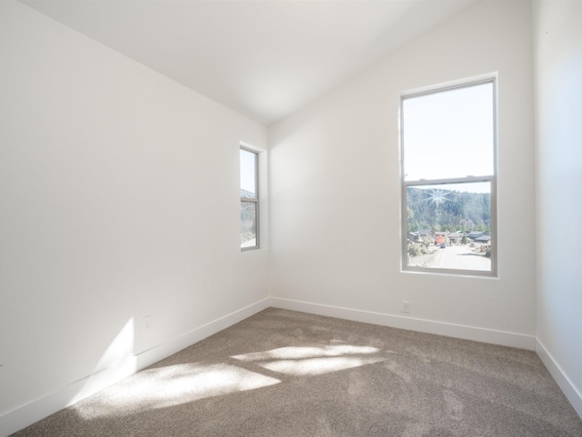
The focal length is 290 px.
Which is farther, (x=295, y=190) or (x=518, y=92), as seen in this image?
(x=295, y=190)

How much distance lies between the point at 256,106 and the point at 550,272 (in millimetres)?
3305

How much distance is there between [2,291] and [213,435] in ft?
4.84

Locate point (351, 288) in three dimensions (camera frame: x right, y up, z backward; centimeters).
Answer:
(75, -86, -353)

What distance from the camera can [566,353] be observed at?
202cm

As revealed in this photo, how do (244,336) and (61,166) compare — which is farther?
(244,336)

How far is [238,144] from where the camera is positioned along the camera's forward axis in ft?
11.6

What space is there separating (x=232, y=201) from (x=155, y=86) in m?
1.43

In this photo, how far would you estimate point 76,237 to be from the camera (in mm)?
1972

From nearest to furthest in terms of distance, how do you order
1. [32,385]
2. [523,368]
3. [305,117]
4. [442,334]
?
[32,385] < [523,368] < [442,334] < [305,117]

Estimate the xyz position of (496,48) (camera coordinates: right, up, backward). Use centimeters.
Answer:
(199, 165, -280)

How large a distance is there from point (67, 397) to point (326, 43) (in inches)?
140

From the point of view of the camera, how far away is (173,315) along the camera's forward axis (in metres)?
2.68

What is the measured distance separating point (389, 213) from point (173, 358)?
2.64 meters

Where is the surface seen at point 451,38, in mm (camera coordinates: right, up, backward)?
(1670, 1878, -3002)

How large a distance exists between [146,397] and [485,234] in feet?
10.9

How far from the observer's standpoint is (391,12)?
266 cm

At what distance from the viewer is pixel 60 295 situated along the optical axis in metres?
1.89

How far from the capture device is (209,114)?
10.2 ft

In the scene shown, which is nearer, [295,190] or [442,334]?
[442,334]

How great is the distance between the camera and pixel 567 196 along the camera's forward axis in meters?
1.98

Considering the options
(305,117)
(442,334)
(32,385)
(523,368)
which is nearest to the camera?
(32,385)

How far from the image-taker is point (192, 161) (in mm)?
2896
